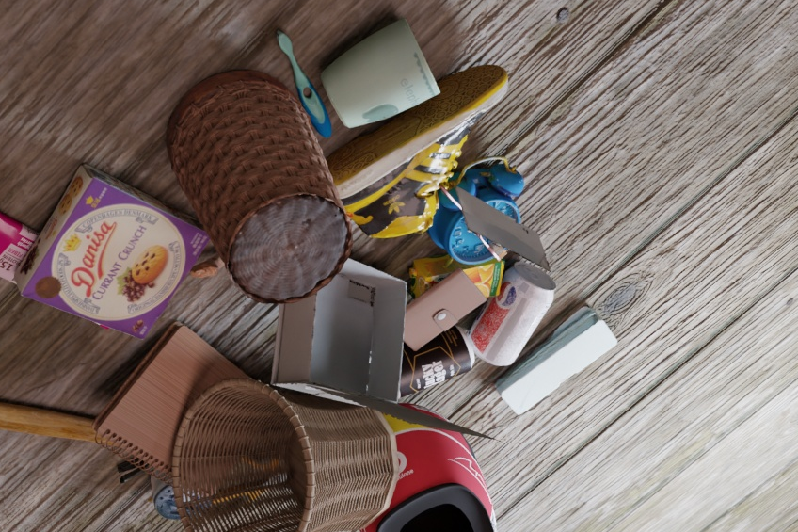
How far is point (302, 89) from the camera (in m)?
0.890
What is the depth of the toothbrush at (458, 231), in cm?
101.5
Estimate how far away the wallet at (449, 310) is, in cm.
113.0
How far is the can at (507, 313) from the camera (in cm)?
121.1
